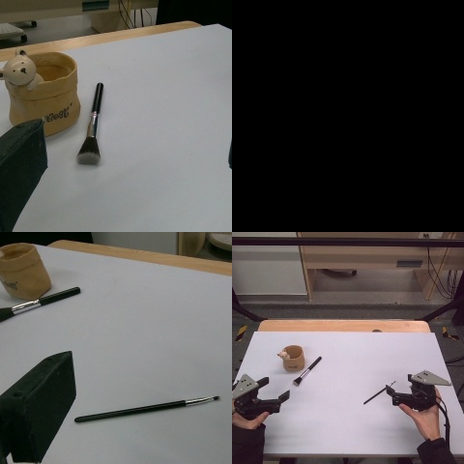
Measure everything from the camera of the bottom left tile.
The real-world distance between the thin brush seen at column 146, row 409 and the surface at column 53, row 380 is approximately 150 millimetres.
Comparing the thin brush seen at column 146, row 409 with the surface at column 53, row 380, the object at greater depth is the thin brush seen at column 146, row 409.
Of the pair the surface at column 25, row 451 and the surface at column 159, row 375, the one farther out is the surface at column 159, row 375.
